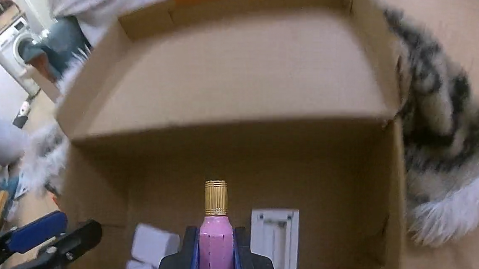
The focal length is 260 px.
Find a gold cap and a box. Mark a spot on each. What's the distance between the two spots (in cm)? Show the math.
Gold cap: at (216, 199), depth: about 11.7 cm
Box: at (231, 81), depth: about 19.1 cm
Gap across the image: about 8.3 cm
Depth gap = 19.1 - 11.7 = 7.4 cm
Straight-line distance = sqrt(gap across the image^2 + depth gap^2) = sqrt(8.3^2 + 7.4^2) = 11.1 cm
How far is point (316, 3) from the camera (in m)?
0.223
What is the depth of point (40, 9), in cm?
202.9
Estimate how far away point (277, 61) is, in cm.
18.9
